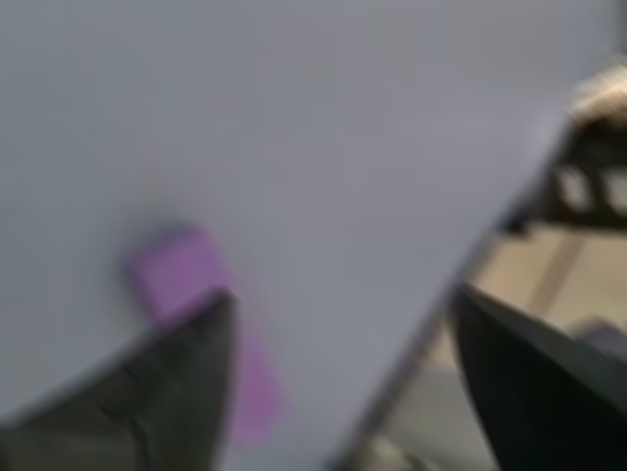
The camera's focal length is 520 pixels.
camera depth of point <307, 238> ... 20.2cm.
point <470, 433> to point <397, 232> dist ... 11.0cm.
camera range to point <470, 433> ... 26.2cm.
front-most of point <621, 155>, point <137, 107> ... Point <137, 107>.
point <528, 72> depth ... 30.3cm.
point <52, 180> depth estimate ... 13.6cm.
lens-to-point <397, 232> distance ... 23.9cm.
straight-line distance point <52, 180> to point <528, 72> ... 27.0cm.
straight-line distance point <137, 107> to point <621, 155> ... 47.2cm.
